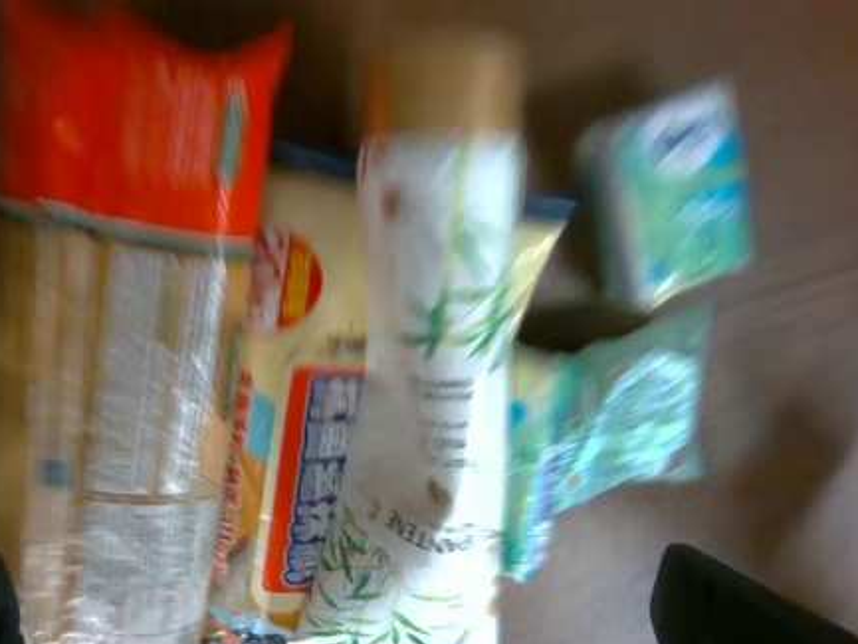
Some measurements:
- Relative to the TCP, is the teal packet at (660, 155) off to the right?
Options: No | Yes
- Yes
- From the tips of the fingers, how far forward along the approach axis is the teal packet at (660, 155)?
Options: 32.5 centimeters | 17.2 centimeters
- 17.2 centimeters
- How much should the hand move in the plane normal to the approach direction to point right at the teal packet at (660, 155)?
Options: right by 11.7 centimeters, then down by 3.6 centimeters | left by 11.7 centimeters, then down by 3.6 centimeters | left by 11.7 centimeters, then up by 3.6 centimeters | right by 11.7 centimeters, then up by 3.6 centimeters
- right by 11.7 centimeters, then up by 3.6 centimeters
